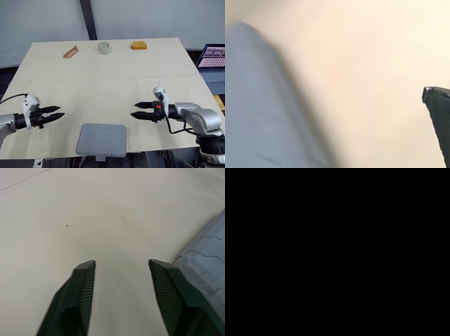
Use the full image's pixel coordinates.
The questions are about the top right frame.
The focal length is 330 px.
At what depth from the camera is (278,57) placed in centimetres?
29.5

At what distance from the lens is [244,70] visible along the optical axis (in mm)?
289

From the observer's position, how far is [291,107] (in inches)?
9.54

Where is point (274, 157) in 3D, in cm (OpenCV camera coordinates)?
(-4.3, 5.0, 22.1)

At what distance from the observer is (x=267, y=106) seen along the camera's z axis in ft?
0.820

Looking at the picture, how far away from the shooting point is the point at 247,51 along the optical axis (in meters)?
0.303

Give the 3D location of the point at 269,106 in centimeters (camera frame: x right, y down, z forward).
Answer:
(-5.2, 1.8, 24.8)

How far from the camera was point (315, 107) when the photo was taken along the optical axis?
0.803 feet

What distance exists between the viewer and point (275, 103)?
0.248 metres

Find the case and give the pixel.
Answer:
(237, 150)

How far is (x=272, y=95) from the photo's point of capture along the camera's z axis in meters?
0.254
